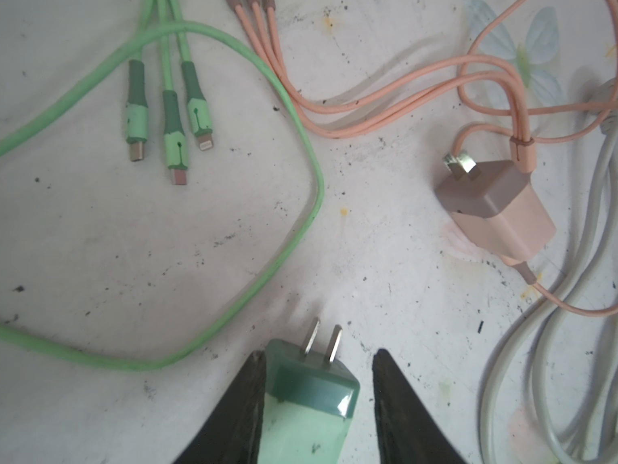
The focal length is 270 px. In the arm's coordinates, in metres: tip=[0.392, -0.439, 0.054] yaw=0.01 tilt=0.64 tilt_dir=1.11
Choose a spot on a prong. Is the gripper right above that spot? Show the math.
Prong: at (315, 321)
Spot straight below the gripper: (295, 330)
Error right in the picture ≈ 0.010 m
Error up in the picture ≈ 0.003 m
Picture right, in the arm's axes = (cos(yaw), sin(yaw)) = (cos(0.01), sin(0.01)) = (1.000, 0.010)
Picture up, in the arm's axes = (-sin(yaw), cos(yaw)) = (-0.010, 1.000)
Move = error right × picture right + error up × picture up = 0.010 × (1.000, 0.010) + 0.003 × (-0.010, 1.000) = (0.010, 0.003) m
New position = tip + move = (0.392, -0.439) + (0.010, 0.003) = (0.402, -0.436) m
Length of the move = √(0.010² + 0.003²) = 0.010 m
Lined up (within 0.02 m)? 0.010 < 0.02, so yes
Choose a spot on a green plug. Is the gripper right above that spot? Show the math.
Green plug: at (199, 117)
Spot straight below the gripper: (295, 330)
Error right in the picture ≈ -0.046 m
Error up in the picture ≈ 0.093 m
Picture right, in the arm's axes = (cos(yaw), sin(yaw)) = (cos(0.01), sin(0.01)) = (1.000, 0.010)
Picture up, in the arm's axes = (-sin(yaw), cos(yaw)) = (-0.010, 1.000)
Move = error right × picture right + error up × picture up = -0.046 × (1.000, 0.010) + 0.093 × (-0.010, 1.000) = (-0.047, 0.093) m
New position = tip + move = (0.392, -0.439) + (-0.047, 0.093) = (0.345, -0.346) m
Length of the move = √((-0.047)² + 0.093²) = 0.104 m
Lined up (within 0.02 m)? 0.104 ≥ 0.02, so no
